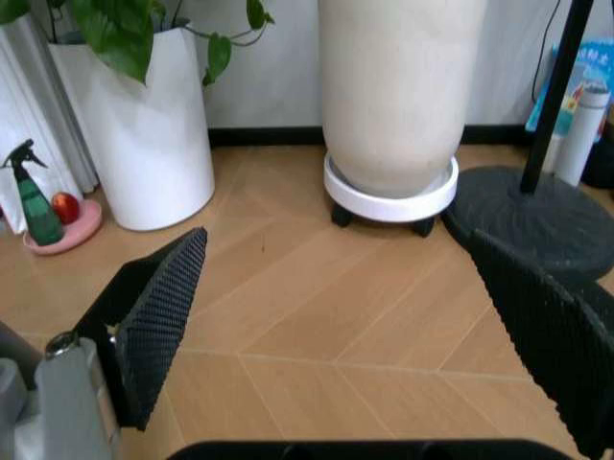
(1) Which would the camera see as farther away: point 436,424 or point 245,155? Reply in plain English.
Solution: Point 245,155, I'd say.
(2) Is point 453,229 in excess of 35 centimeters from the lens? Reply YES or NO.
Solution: YES.
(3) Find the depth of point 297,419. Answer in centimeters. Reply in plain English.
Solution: Somewhere near 55.9 centimeters.
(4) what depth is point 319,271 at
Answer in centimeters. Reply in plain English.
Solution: Its depth is about 81.5 centimeters.
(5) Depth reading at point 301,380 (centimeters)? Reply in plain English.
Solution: Around 61.0 centimeters.
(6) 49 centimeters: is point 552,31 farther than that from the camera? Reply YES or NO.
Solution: YES.
